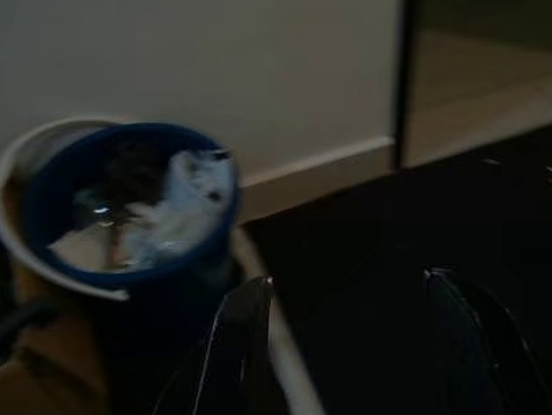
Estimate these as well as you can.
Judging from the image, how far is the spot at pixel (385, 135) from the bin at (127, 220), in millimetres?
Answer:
543 millimetres.
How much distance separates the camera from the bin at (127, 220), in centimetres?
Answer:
79.7 centimetres.
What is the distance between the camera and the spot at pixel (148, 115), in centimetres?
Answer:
87.7 centimetres.
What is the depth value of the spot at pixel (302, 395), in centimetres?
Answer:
84.1 centimetres.
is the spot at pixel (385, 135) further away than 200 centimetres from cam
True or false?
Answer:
False.
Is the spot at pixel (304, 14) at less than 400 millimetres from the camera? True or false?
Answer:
False.
